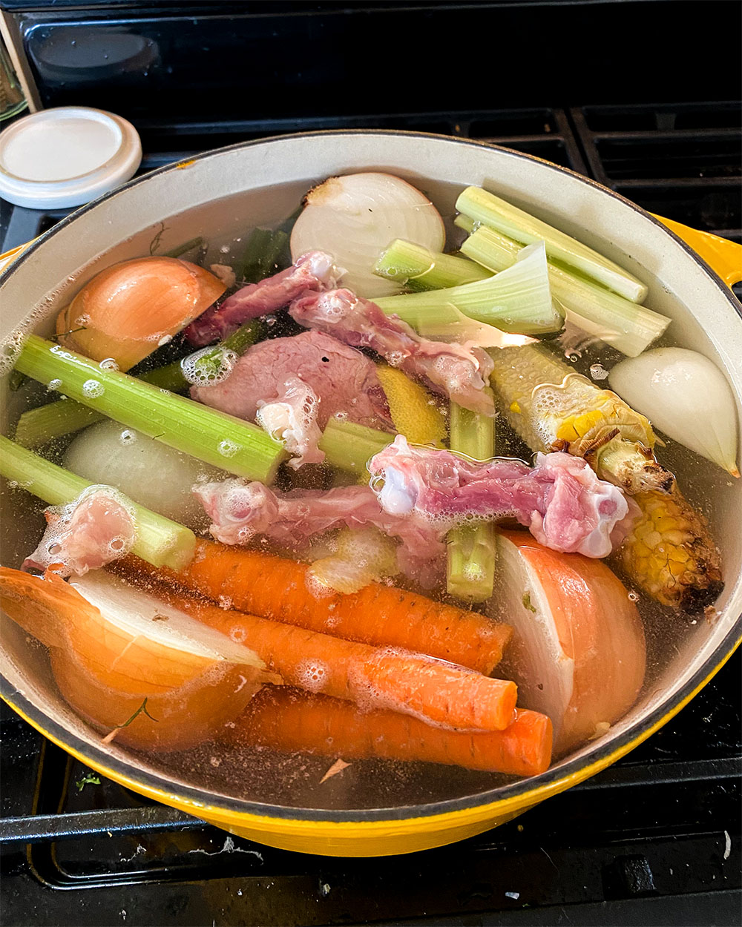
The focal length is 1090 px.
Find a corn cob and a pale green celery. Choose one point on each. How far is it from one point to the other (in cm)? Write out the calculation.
Corn cob: pixel (662, 516), depth ≈ 40.3 cm
Pale green celery: pixel (155, 411), depth ≈ 43.5 cm
Offset in the image plane ≈ 19.9 cm
Depth offset = 43.5 − 40.3 = 3.2 cm
Distance = √(offset in the image plane² + depth offset²) = √(19.9² + 3.2²) = 20.2 cm
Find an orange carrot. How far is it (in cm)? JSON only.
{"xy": [340, 610], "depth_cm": 39.8}
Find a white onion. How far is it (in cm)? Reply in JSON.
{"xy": [142, 469], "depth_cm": 42.3}
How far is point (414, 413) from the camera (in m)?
0.44
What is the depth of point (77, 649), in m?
0.37
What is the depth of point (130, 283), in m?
0.47
